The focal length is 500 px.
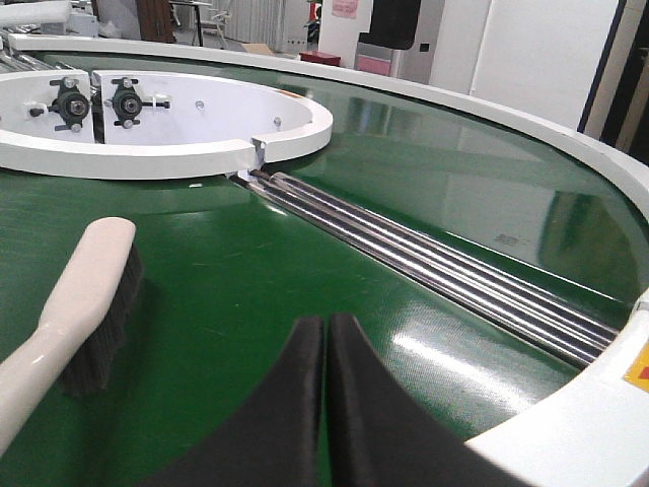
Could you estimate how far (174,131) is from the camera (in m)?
1.147

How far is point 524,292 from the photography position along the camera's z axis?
19.63 inches

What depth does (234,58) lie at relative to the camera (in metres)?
1.639

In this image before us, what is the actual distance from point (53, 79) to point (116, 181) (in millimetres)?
488

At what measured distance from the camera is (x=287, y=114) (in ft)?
3.449

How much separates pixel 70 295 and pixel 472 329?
12.17 inches

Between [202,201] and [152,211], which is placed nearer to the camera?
[152,211]

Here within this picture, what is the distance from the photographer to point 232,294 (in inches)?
16.97

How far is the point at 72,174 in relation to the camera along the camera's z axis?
60.6 cm

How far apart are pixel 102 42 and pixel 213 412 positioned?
1497 millimetres

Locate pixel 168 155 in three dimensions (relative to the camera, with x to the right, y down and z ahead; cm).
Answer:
(-19.2, -9.0, 62.7)

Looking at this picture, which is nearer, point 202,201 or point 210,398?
point 210,398

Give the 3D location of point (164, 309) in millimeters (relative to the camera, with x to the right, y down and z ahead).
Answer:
(-126, 65, 401)

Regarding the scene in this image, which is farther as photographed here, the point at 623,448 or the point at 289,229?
the point at 289,229

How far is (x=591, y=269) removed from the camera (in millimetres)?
562

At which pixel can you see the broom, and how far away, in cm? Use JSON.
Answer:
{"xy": [75, 293], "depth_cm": 31.0}

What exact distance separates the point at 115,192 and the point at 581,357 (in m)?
0.510

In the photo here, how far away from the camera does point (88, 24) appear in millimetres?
1866
